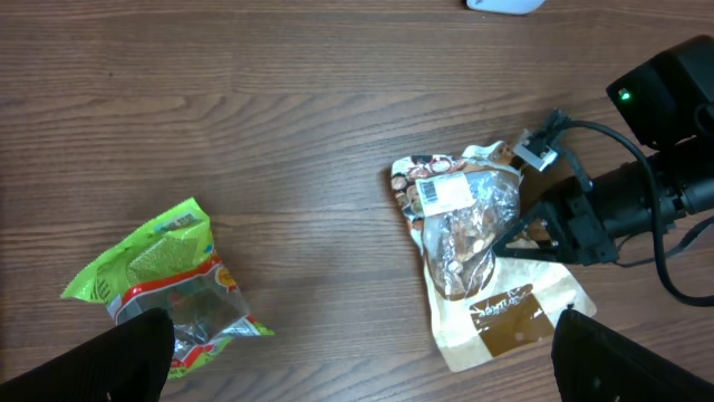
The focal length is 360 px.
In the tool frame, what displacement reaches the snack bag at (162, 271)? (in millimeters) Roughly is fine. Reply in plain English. Move the gripper 168 mm to the left, 117 mm down and 179 mm forward.
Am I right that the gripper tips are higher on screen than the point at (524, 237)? No.
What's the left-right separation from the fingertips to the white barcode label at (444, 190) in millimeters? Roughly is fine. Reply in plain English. 87 mm to the right.
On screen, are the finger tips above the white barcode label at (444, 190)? No.
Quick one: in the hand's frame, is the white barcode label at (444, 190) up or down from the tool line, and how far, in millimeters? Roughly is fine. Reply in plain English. The gripper should go 79 mm down.
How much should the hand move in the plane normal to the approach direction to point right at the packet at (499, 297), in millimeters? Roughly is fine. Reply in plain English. To center the packet at (499, 297) on the tool axis, the gripper moves 157 mm to the right and 201 mm down.
